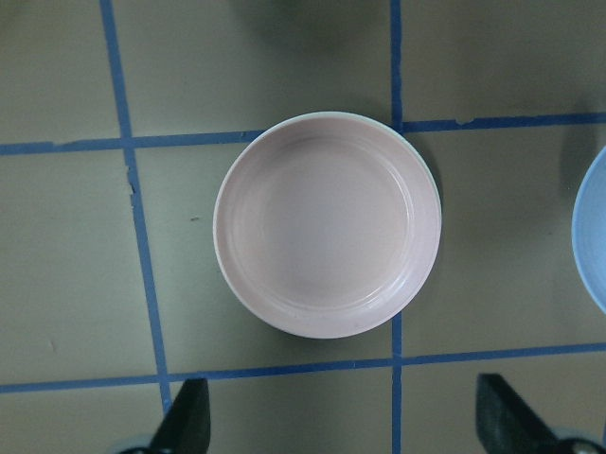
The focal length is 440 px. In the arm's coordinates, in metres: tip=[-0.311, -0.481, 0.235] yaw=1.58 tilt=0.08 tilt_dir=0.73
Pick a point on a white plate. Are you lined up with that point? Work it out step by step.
White plate: pixel (327, 226)
Where the gripper would land: (306, 244)
Offset right in the picture: about 0.019 m
Offset up in the picture: about 0.017 m
Picture right, in the arm's axes = (cos(yaw), sin(yaw)) = (cos(1.58), sin(1.58)) = (-0.009, 1.000)
Picture up, in the arm's axes = (-sin(yaw), cos(yaw)) = (-1.000, -0.009)
Move = offset right * picture right + offset up * picture up = 0.019 * (-0.009, 1.000) + 0.017 * (-1.000, -0.009) = (-0.017, 0.019) m
Goal = tip + move = (-0.311, -0.481) + (-0.017, 0.019) = (-0.328, -0.462) m
Distance to move = sqrt((-0.017)^2 + 0.019^2) = 0.025 m
Lined up (within 0.02 m)? 0.025 >= 0.02, so no
